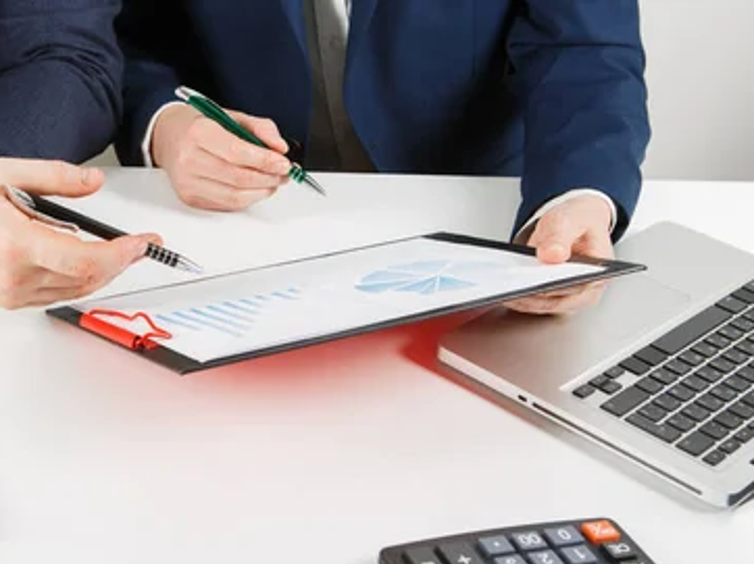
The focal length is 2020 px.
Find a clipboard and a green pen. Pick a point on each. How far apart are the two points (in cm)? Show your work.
Clipboard: pixel (321, 298), depth ≈ 115.3 cm
Green pen: pixel (240, 132), depth ≈ 137.8 cm
Offset in the image plane ≈ 13.1 cm
Depth offset = 137.8 - 115.3 = 22.5 cm
Straight-line distance = √(offset in the image plane² + depth offset²) = √(13.1² + 22.5²) = 26.0 cm
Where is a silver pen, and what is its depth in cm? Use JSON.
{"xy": [90, 227], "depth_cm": 122.5}
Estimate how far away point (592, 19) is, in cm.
147.0
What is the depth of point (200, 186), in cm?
134.5
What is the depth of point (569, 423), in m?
1.12
